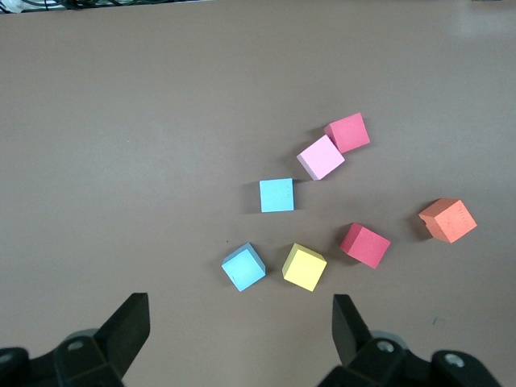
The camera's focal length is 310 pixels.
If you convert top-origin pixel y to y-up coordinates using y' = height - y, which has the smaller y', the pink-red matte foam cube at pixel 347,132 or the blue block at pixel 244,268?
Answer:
the blue block
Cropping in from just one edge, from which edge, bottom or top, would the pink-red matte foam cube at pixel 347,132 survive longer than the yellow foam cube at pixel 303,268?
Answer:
bottom
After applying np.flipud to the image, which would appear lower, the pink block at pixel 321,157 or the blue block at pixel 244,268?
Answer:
the pink block
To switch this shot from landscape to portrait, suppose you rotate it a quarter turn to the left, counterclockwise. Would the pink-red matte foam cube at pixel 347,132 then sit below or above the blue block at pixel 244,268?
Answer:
above
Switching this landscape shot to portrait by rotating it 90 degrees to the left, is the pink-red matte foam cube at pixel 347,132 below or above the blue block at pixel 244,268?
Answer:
above
